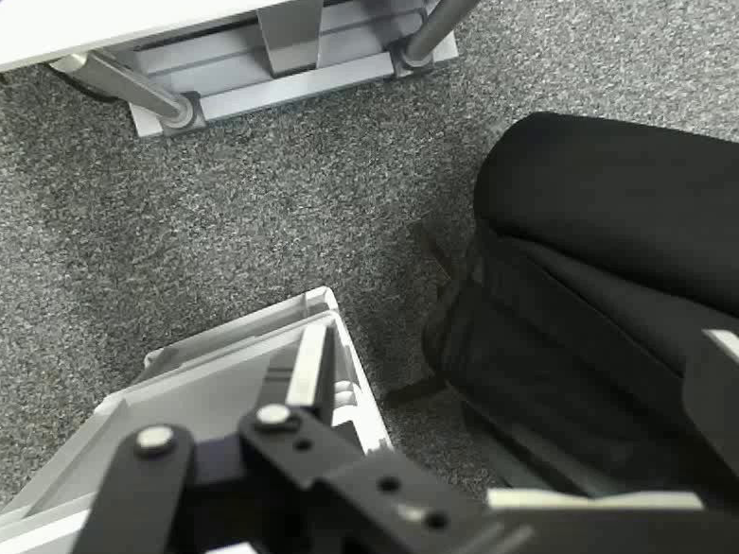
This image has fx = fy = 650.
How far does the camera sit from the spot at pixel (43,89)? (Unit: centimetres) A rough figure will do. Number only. 122
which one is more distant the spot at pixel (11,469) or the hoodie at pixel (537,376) spot at pixel (11,469)
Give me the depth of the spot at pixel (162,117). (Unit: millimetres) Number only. 1038
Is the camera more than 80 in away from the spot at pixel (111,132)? No
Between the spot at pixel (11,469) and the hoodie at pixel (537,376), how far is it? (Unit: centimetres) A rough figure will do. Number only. 115
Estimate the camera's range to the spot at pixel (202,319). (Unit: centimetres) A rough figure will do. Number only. 131
